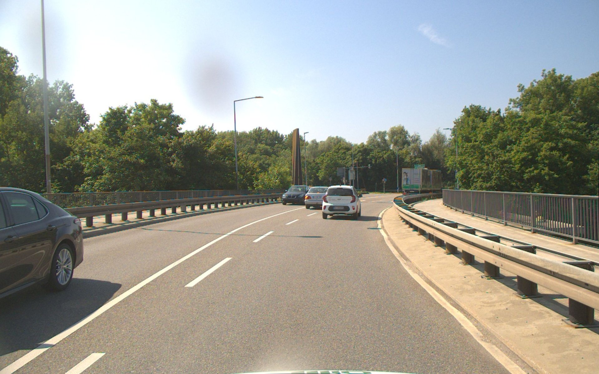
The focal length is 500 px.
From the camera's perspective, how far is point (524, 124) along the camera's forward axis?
60.6 m

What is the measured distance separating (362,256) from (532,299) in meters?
5.13

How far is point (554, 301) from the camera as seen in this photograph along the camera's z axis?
6.12 metres

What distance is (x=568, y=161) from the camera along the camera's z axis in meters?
52.0

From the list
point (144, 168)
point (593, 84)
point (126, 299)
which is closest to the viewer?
point (126, 299)

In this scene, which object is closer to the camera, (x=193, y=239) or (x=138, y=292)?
(x=138, y=292)

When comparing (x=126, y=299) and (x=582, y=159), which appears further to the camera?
(x=582, y=159)

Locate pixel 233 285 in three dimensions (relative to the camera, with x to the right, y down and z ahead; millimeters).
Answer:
(-1099, 1506, 7803)

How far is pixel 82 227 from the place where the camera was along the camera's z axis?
7788mm

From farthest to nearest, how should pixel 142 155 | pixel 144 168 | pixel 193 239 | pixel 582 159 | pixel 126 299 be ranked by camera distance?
pixel 582 159, pixel 144 168, pixel 142 155, pixel 193 239, pixel 126 299

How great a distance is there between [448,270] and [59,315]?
610 cm

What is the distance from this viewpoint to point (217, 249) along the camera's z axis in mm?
12196

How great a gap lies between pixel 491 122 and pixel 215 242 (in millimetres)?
52760

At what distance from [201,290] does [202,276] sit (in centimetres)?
138

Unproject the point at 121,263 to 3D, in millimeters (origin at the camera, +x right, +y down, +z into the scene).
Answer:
(-3616, 1495, 9979)

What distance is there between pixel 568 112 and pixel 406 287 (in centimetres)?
6926

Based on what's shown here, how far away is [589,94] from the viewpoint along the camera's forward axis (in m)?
68.9

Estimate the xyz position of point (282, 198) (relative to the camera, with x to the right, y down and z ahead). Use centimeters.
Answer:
(-201, 122, 4634)

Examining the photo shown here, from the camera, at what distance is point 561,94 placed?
68708 millimetres

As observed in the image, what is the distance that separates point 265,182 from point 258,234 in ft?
129

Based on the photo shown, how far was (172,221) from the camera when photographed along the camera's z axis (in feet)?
68.7

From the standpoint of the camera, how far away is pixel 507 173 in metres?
51.4

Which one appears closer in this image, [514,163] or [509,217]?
[509,217]
